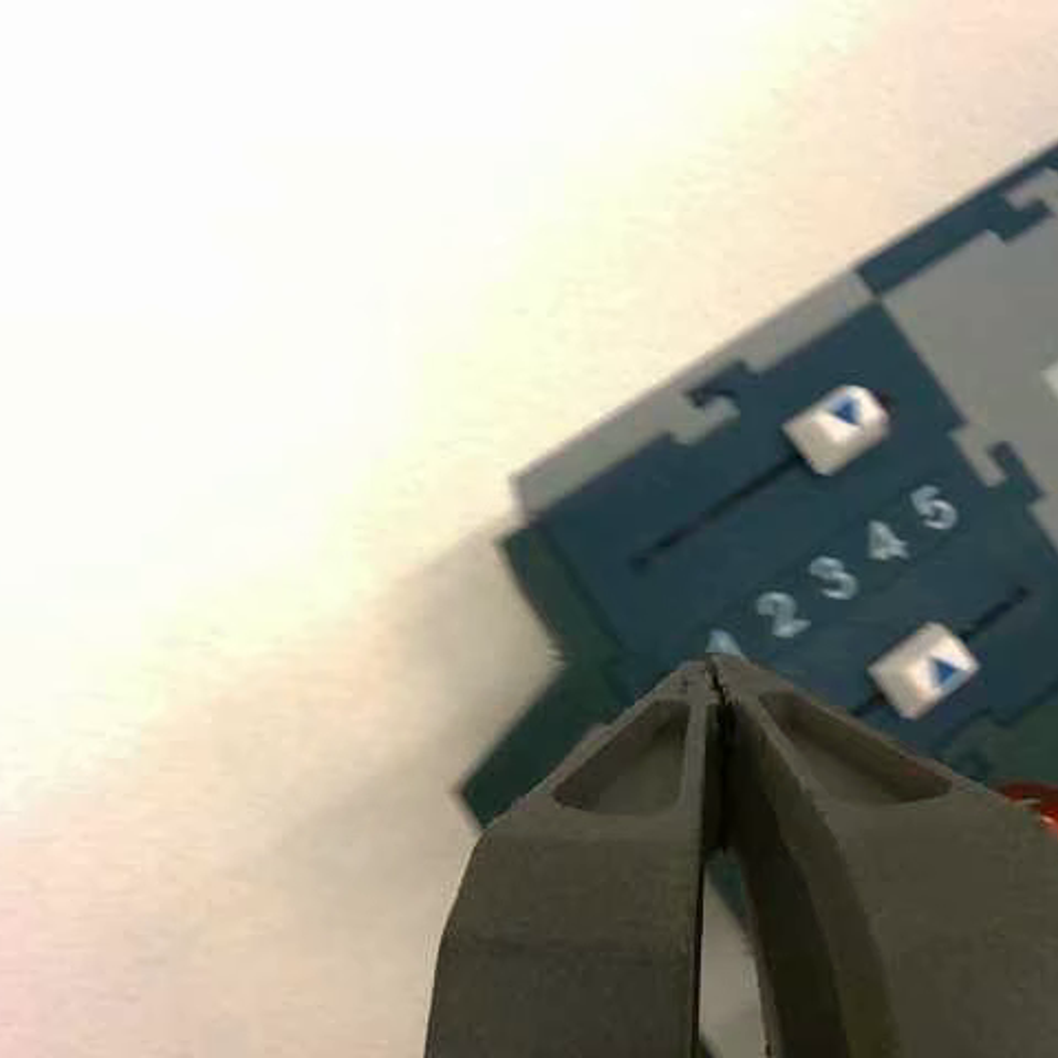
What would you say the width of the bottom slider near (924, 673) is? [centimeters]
About 2.0 cm.

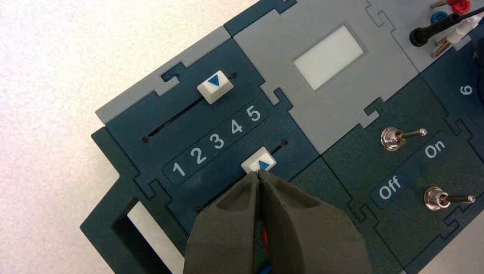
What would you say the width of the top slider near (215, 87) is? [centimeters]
About 1.9 cm.

